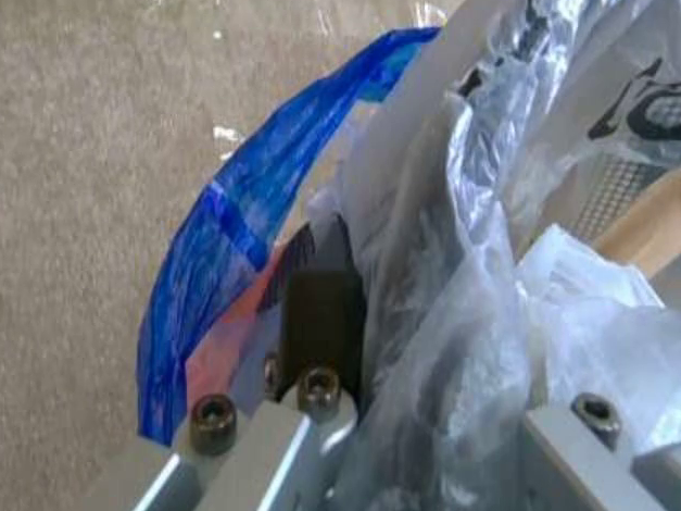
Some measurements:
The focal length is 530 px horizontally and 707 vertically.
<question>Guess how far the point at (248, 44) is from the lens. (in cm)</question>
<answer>57.2</answer>
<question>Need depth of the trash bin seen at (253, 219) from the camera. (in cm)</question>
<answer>17.1</answer>
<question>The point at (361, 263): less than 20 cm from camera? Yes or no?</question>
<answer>Yes</answer>
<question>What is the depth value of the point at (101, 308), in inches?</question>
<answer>16.0</answer>
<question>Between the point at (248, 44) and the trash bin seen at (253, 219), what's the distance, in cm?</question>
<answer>43.8</answer>
